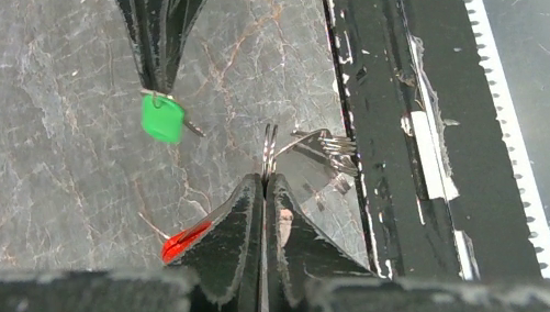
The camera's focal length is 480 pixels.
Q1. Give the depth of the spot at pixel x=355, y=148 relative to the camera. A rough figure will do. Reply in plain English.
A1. The estimated depth of the spot at pixel x=355, y=148 from the camera is 15 inches.

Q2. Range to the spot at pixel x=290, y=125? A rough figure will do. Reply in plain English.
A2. By my estimate, the spot at pixel x=290, y=125 is 15 inches from the camera.

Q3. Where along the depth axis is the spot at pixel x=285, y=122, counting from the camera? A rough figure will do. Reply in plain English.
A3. By my estimate, the spot at pixel x=285, y=122 is 15 inches from the camera.

